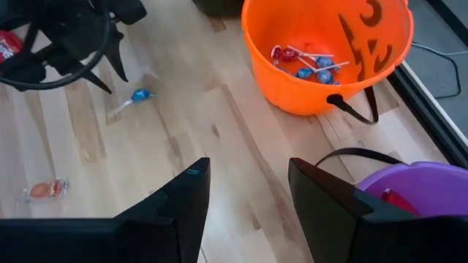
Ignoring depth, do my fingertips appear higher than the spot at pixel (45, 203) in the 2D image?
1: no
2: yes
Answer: 2: yes
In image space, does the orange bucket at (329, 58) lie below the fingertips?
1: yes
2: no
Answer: 2: no
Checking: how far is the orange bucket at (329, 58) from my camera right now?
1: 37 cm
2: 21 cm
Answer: 1: 37 cm
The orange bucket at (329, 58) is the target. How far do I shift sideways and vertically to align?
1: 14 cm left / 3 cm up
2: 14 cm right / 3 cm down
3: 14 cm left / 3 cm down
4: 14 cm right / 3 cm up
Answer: 4: 14 cm right / 3 cm up
